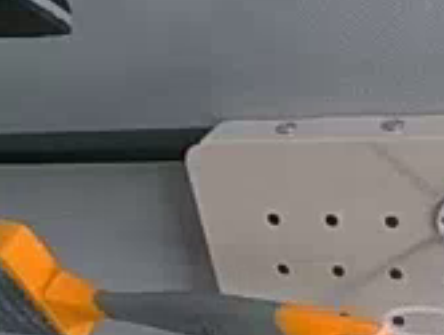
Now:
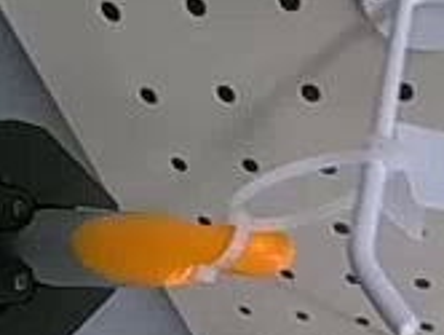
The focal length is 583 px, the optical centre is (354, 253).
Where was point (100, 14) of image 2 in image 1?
[266, 221]
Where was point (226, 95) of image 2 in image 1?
[338, 271]
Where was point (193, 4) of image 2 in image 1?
[330, 219]
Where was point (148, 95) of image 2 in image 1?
[283, 269]
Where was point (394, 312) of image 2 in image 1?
out of view
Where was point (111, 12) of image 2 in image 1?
[273, 220]
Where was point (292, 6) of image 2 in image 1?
[393, 225]
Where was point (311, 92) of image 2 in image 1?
[396, 273]
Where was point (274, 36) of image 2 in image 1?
[377, 240]
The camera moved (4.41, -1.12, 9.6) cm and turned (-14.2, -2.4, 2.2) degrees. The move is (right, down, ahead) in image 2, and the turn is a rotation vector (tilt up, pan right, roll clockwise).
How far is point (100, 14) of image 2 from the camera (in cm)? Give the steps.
Same point in image 1: (266, 221)
Lens distortion: small
With the camera's turn undone = (266, 221) rotated by (14.2, 2.4, -2.2) degrees = (283, 75)
Parallax in x = 283 - 100 = 183 px
Pixels from centre = 283 - 354 = -71 px
Depth = (focal length * move right - pixels from centre * move ahead) / parallax = (583 * 4.41 - (-71) * 9.6) / 183 = (2571.03 - (-681.6)) / 183 = 3252.63 / 183 = 17.8 cm
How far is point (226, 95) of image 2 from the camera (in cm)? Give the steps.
Same point in image 1: (338, 271)
Lens distortion: small
With the camera's turn undone = (338, 271) rotated by (14.2, 2.4, -2.2) degrees = (360, 125)
Parallax in x = 360 - 226 = 134 px
Pixels from centre = 360 - 354 = 6 px
Depth = (focal length * move right - pixels from centre * move ahead) / parallax = (583 * 4.41 - 6 * 9.6) / 134 = (2571.03 - 57.6) / 134 = 2513.43 / 134 = 18.8 cm
